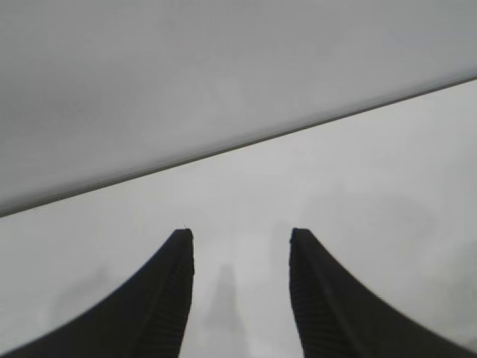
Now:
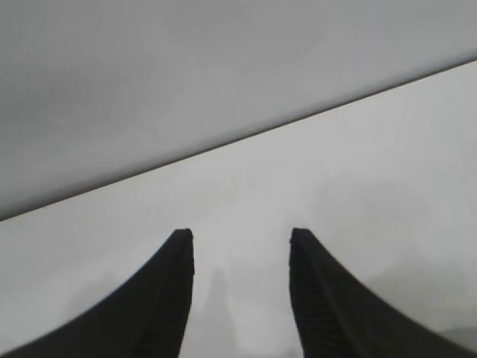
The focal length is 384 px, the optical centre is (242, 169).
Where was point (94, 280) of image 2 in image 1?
[97, 291]
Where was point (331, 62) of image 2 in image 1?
[370, 58]
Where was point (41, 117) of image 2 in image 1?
[47, 102]
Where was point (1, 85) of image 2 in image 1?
[3, 60]
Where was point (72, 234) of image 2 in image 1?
[75, 237]
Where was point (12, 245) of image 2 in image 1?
[6, 246]
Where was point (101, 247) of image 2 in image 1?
[107, 254]
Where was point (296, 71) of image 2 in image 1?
[332, 66]
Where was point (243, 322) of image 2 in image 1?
[264, 347]
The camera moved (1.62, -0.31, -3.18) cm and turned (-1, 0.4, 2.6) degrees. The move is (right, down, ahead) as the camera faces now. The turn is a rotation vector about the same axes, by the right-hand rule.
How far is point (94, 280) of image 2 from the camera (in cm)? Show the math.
In image 1: (97, 291)
Lens distortion: small
Without the rotation = (97, 291) rotated by (1, -0.4, -2.6) degrees = (100, 290)
Parallax in y = 290 - 280 = 10 px
Pixels from centre = 290 - 169 = 121 px
Depth = (focal length * move down - pixels from centre * move ahead) / parallax = (384 * (-0.31) - 121 * (-3.18)) / 10 = (-119.04 - (-384.78)) / 10 = 265.74 / 10 = 26.6 cm
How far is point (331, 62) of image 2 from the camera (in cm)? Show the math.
In image 1: (370, 58)
Lens distortion: small
Without the rotation = (370, 58) rotated by (1, -0.4, -2.6) degrees = (362, 45)
Parallax in x = 362 - 331 = 31 px
Pixels from centre = 362 - 242 = 120 px
Depth = (focal length * move right - pixels from centre * move ahead) / parallax = (384 * 1.62 - 120 * (-3.18)) / 31 = (622.08 - (-381.6)) / 31 = 1003.68 / 31 = 32.4 cm
